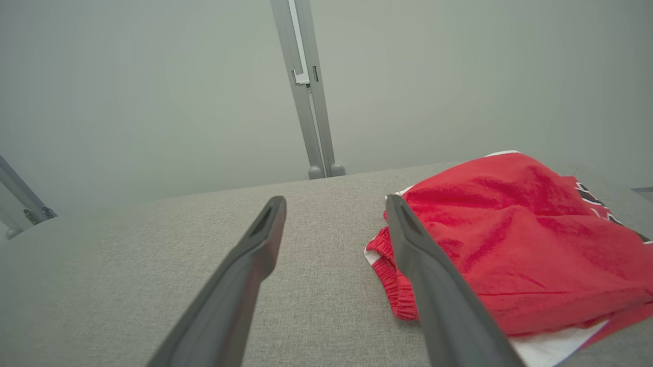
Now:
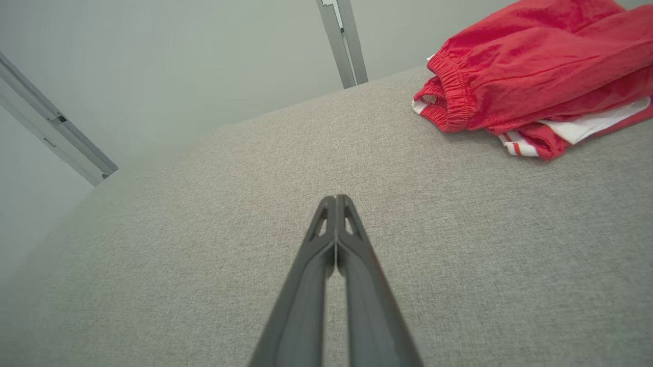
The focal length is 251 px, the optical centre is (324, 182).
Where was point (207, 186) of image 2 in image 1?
[110, 316]
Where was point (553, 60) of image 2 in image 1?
[517, 280]
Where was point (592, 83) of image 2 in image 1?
[557, 322]
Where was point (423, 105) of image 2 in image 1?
[376, 256]
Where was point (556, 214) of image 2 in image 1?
out of view
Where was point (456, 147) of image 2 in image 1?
[405, 338]
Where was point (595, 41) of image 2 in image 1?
[562, 258]
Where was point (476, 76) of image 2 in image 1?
hidden
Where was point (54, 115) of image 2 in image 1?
out of view
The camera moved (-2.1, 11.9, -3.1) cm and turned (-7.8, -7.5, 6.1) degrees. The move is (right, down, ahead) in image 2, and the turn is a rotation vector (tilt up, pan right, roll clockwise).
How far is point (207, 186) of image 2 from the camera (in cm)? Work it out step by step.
Match in image 1: (110, 316)
Lens distortion: too large to triangulate
Depth ~ 33.0 cm
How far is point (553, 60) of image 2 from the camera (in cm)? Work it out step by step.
Match in image 1: (517, 280)
Lens distortion: too large to triangulate
Depth ~ 17.8 cm
